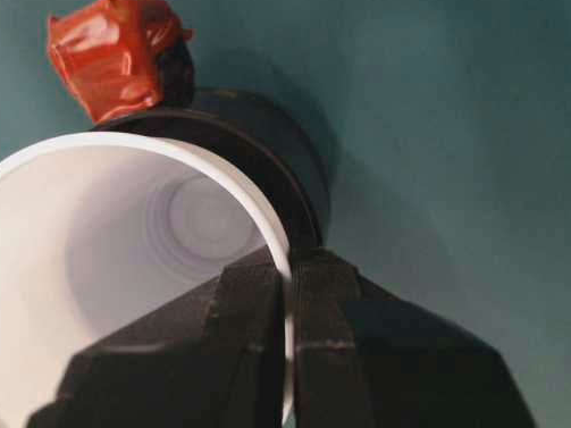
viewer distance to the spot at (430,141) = 224mm.
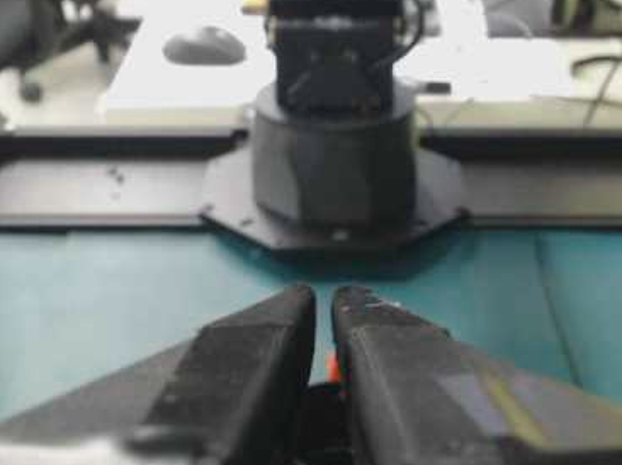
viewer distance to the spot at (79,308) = 720mm.
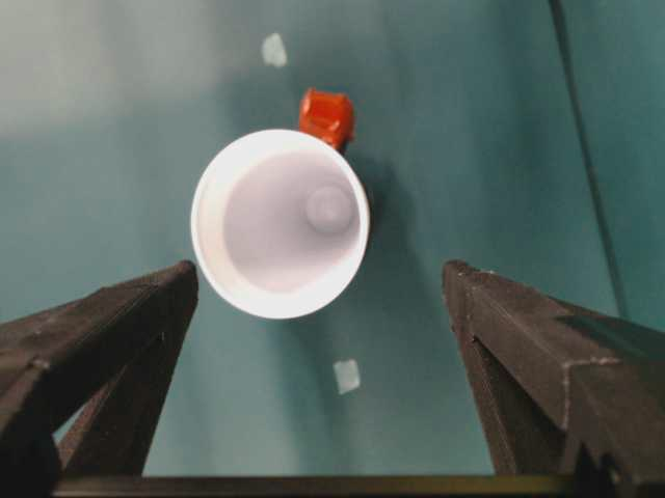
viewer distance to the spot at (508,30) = 352mm.
